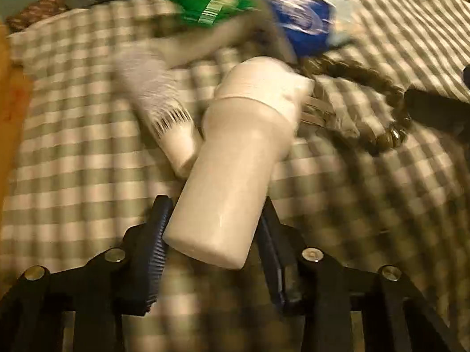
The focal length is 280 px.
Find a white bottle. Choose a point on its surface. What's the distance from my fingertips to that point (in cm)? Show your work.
Where the fingertips would meet: at (210, 206), depth ≈ 13.1 cm
White bottle: at (250, 122), depth ≈ 11.0 cm
Ahead = object depth − fingertip depth = 11.0 − 13.1 = -2.1 cm
Right of the fingertips ≈ 1.6 cm
Down from the fingertips ≈ -4.0 cm
Distance = √(ahead² + right² + down²) = √((-2.1)² + 1.6² + (-4.0)²) = 4.8 cm
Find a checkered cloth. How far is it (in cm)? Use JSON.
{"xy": [213, 342], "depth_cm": 9.4}
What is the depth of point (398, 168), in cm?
12.5
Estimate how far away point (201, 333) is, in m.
0.097
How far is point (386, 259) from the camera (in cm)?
10.2
